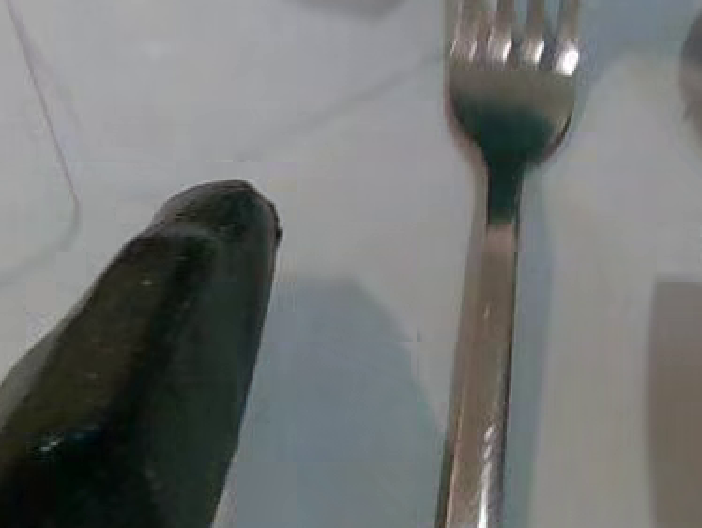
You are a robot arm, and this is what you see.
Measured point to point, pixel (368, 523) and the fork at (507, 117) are 7 cm apart.
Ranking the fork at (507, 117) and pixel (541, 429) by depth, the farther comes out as the fork at (507, 117).
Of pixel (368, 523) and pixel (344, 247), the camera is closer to pixel (368, 523).
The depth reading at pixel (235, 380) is 9 cm.
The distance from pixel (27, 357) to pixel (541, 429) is 6 cm.
